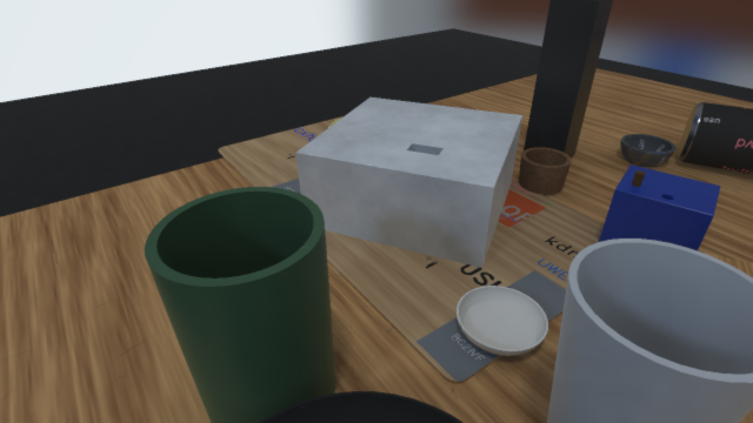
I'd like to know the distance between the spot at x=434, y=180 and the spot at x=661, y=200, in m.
Roughly 0.168 m

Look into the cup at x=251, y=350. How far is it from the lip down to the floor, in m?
Roughly 0.110 m

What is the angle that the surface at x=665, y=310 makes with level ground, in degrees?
Roughly 84°

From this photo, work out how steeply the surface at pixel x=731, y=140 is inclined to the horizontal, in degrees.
Roughly 74°

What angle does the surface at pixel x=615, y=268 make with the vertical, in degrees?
Roughly 6°

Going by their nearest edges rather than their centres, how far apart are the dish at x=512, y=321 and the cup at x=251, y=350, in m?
Roughly 0.082 m

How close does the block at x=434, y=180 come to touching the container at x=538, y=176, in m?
Roughly 0.005 m

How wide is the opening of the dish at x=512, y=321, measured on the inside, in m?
Roughly 0.055 m

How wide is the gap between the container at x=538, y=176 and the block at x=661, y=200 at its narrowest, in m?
Roughly 0.056 m

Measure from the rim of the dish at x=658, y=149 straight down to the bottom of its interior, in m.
Roughly 0.015 m

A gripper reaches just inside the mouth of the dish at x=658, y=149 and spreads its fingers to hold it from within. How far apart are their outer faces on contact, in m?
Roughly 0.048 m

